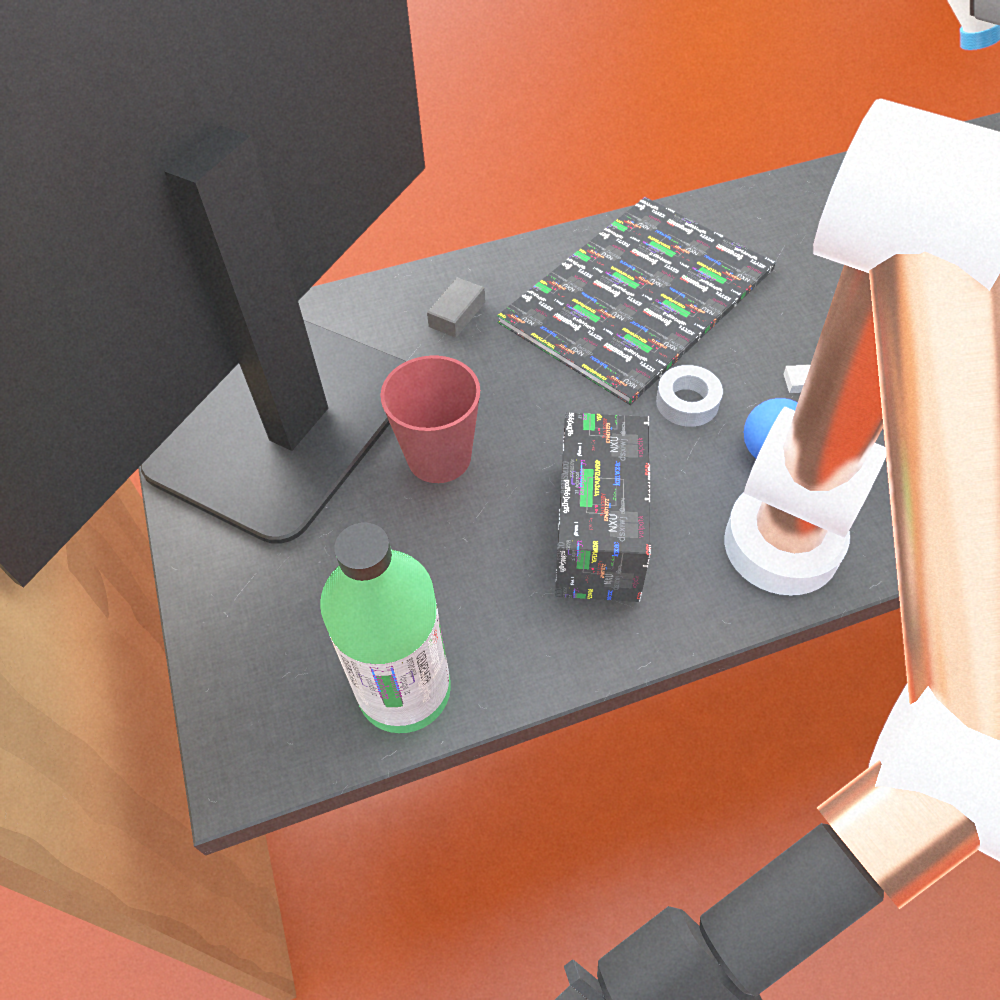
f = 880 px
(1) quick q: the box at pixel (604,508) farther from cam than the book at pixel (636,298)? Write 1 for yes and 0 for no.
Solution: 0
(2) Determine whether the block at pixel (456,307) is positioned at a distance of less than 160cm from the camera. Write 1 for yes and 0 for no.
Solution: 1
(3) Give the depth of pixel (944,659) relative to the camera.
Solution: 38.6cm
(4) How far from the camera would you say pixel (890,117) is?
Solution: 36.8cm
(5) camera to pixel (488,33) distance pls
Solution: 235.6cm
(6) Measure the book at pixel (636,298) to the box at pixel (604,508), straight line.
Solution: 30.1cm
